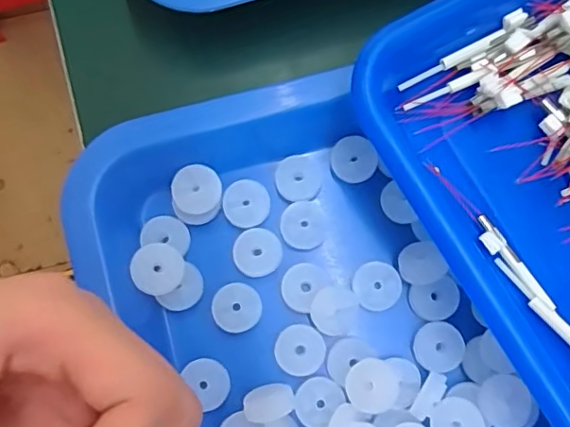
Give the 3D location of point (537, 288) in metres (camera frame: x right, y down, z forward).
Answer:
(0.096, 0.028, 0.204)

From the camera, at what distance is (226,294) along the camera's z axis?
23.7cm

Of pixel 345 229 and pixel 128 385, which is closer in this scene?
pixel 128 385

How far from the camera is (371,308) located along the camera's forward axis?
0.237 meters

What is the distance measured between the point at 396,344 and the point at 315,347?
3.5 cm

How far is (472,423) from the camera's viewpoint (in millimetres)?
217

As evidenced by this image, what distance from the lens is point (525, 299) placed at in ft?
0.671

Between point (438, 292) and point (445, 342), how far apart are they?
2.2 cm

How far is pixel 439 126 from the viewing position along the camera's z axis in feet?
0.725

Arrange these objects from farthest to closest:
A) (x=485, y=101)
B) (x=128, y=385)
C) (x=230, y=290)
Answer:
(x=230, y=290) > (x=485, y=101) > (x=128, y=385)

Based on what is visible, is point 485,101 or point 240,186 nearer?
point 485,101

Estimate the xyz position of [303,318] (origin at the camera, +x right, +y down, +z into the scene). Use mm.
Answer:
(8, 46, 237)

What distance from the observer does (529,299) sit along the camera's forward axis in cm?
20.3

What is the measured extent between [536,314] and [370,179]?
0.091 metres

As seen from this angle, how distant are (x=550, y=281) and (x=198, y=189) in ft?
0.488

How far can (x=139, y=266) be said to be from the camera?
229 millimetres

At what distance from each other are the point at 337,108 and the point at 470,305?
103mm

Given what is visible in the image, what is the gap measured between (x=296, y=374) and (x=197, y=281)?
5.9cm

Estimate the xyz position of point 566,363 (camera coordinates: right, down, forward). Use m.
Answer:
(0.103, 0.055, 0.195)

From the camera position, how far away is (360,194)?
0.824ft

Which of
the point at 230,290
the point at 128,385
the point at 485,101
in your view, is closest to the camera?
the point at 128,385

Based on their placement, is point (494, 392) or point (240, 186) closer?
point (494, 392)

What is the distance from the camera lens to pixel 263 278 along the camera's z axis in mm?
244
